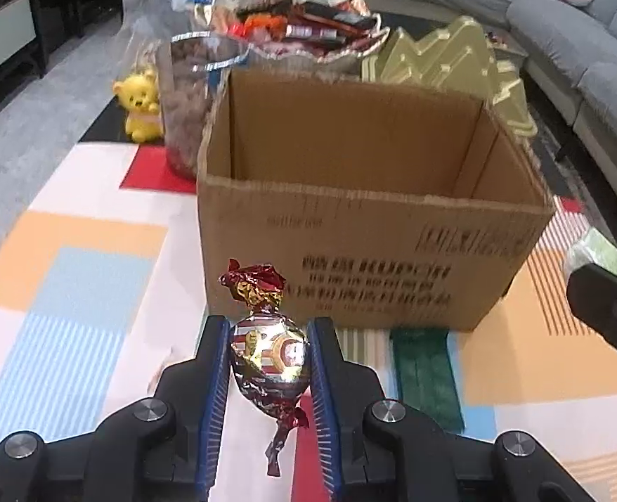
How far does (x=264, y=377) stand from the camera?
109 mm

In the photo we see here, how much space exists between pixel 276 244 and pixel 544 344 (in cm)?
27.9

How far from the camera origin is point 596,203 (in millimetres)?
1200

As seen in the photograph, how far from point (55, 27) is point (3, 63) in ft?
2.081

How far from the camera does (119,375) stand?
30.3 cm

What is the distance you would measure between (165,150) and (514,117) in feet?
1.346

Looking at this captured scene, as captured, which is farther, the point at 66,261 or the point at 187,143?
the point at 187,143

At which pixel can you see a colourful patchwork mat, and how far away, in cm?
(77,277), 35.8 cm

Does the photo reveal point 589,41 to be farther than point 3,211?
Yes

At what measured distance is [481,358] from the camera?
1.143ft

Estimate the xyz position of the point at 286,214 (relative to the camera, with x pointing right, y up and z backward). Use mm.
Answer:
(-13, 21, -250)

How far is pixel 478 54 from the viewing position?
0.403 meters

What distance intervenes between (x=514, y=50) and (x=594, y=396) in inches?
65.88

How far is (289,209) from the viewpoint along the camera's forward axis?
0.247 metres

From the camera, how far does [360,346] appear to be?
0.348 metres

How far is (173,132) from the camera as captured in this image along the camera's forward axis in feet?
1.394

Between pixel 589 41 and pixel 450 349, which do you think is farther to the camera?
pixel 589 41

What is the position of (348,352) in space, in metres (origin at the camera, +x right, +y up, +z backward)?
(0.033, -0.082, -0.343)
